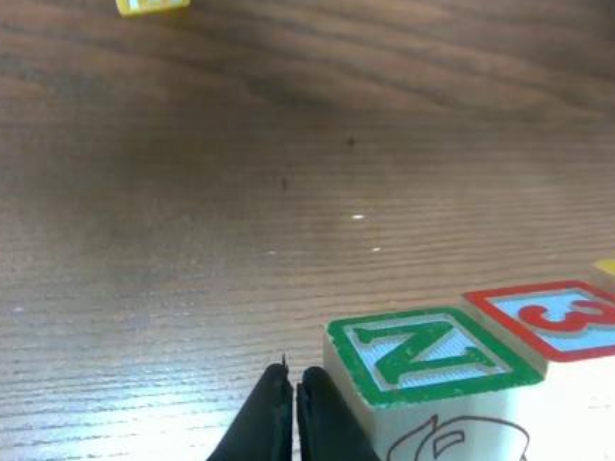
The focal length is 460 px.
How far does point (137, 351) lie from the point of view of this shot? (in centimetres) Tell me briefly.
Answer: Approximately 18.3 cm.
Let me check the distance from point (137, 351) to point (292, 288). (in centimetres) Tell me briefly.
Answer: Best guess: 6.9 cm.
Which one is farther, camera-wise: point (123, 381) or point (459, 257)? Answer in a sentence.
Answer: Point (459, 257), it's more distant.
Please determine how far apart point (123, 381) and point (59, 460) are. (in centimetres) Answer in a sentence.
Answer: The distance is about 3.6 cm.
Depth to point (6, 329), please. (in centimetres) Tell me briefly.
Answer: Roughly 16.8 cm.
What's the depth of point (59, 460) in this frame? (in centimetres) Tell me briefly.
Answer: Roughly 17.2 cm from the viewpoint.
Please determine how far apart point (6, 329) and point (193, 136) are. (in centimetres) Tell me briefly.
Answer: Estimated: 10.4 cm.
